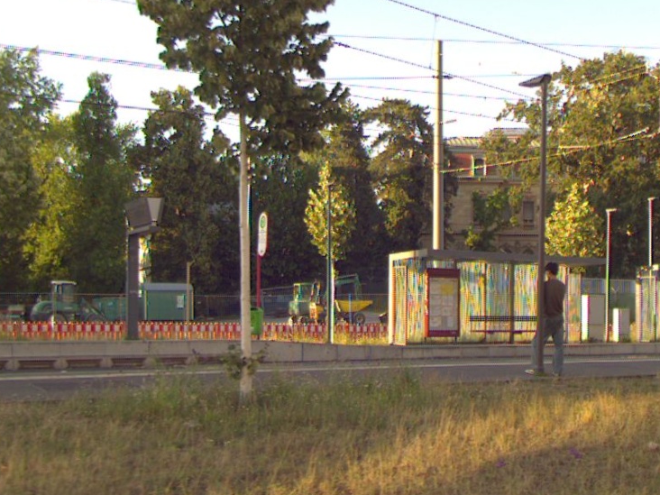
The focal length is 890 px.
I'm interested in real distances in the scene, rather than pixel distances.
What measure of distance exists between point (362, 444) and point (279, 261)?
6000 cm

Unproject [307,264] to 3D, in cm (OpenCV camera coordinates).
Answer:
(-191, 141, 7291)

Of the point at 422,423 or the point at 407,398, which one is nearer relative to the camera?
the point at 422,423

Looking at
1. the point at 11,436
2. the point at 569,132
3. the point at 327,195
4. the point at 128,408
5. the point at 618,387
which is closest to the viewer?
the point at 11,436

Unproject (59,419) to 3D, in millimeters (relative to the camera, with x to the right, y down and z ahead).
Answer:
(-2549, 1561, 8282)

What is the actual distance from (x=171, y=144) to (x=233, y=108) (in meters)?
58.8

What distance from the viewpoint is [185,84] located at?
945cm

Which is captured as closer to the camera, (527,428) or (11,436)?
(11,436)

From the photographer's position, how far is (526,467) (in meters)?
7.46

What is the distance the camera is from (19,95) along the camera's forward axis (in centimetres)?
6443

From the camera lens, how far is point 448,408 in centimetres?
999

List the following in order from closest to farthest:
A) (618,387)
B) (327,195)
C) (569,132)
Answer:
(618,387), (327,195), (569,132)

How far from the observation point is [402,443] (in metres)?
7.90

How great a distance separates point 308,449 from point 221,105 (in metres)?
4.00

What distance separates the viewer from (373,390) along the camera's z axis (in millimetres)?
9901

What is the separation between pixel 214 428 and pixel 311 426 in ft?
3.22

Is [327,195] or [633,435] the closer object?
[633,435]

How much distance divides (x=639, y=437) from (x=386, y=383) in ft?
9.93

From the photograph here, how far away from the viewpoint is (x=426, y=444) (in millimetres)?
7919

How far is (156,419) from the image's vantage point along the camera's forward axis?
837 cm

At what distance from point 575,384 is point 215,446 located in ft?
22.3

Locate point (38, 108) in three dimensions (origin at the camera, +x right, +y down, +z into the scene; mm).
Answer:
(-22852, -10383, 69942)

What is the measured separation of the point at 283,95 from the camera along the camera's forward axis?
943 centimetres
